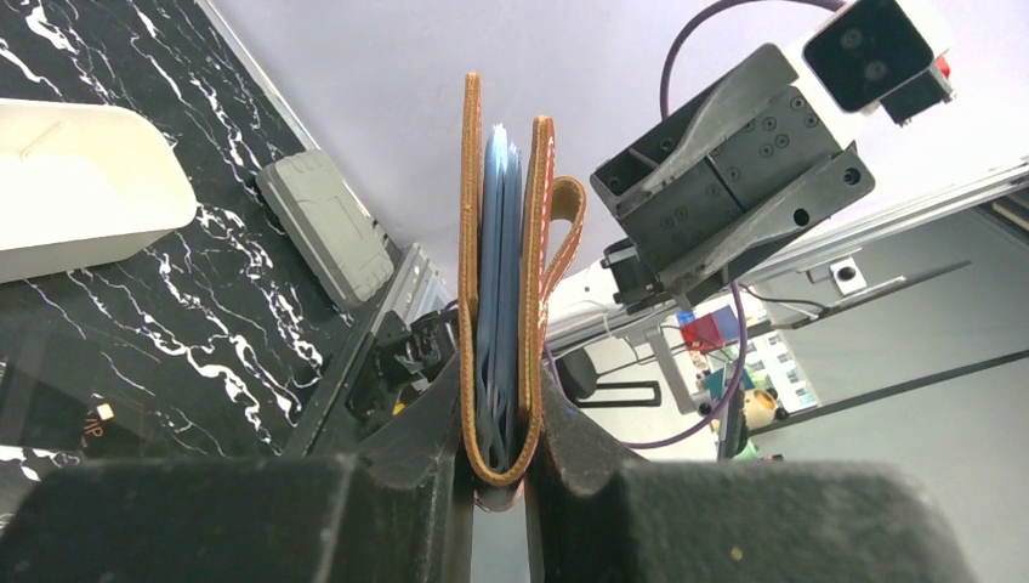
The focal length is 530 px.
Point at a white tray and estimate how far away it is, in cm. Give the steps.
Position in the image: (97, 194)
Edges: (98, 106), (98, 264)
Size in the image = 264 - 106 = 158 px
True size ~ 12.2 cm
Distance = focal length * true size / size in the image = 530 * 12.2 / 158 = 40.9 cm
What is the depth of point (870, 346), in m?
2.899
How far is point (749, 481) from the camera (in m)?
0.033
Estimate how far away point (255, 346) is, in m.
0.544
